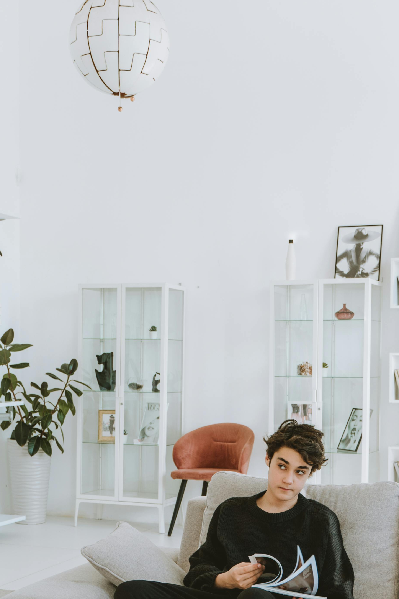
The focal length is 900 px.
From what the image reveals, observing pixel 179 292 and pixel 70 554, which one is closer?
pixel 70 554

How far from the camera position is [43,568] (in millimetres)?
5028

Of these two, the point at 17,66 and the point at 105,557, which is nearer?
the point at 105,557

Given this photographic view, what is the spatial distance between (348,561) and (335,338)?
3154mm

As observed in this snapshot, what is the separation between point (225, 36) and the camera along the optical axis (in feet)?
21.4

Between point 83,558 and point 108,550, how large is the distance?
2.24 metres

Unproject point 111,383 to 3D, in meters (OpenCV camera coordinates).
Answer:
(-0.62, 0.59, 6.35)

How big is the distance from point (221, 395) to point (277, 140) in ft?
5.97

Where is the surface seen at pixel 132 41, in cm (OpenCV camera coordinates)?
(-26, -100, 357)

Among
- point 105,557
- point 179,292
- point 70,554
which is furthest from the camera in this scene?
point 179,292

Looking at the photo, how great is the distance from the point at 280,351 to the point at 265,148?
57.0 inches

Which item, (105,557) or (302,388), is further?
(302,388)

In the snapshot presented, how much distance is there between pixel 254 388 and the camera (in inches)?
247

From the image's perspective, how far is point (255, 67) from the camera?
6.42m

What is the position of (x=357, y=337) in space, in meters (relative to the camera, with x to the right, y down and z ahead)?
(1.01, 0.24, 5.78)

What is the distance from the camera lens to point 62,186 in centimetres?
692

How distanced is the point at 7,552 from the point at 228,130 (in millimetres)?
3225

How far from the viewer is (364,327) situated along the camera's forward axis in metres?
5.73

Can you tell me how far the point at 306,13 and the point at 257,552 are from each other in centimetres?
454

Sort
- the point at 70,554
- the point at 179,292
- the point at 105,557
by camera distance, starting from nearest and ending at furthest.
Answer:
the point at 105,557
the point at 70,554
the point at 179,292

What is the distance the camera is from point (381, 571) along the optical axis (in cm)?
295

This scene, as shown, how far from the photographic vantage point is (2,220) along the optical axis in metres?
6.67

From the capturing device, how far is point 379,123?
19.9 ft
